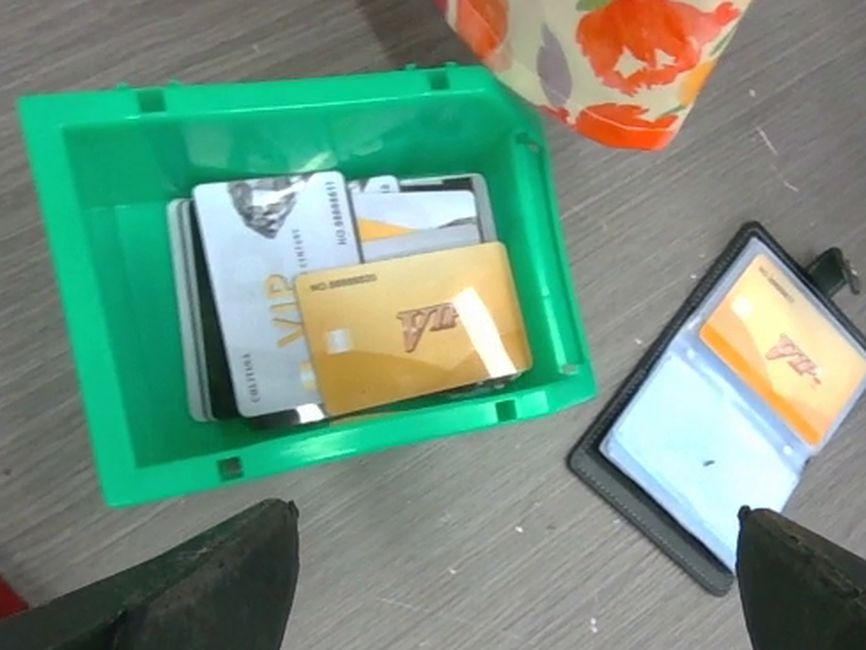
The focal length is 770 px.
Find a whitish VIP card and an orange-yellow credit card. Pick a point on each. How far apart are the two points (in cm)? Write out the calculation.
Whitish VIP card: pixel (275, 222), depth ≈ 28.2 cm
Orange-yellow credit card: pixel (415, 333), depth ≈ 29.8 cm
Difference across the image ≈ 6.3 cm
Depth difference = 29.8 − 28.2 = 1.6 cm
Distance = √(difference across the image² + depth difference²) = √(6.3² + 1.6²) = 6.5 cm
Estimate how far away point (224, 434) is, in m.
0.29
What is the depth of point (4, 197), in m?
0.28
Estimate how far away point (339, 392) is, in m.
0.29
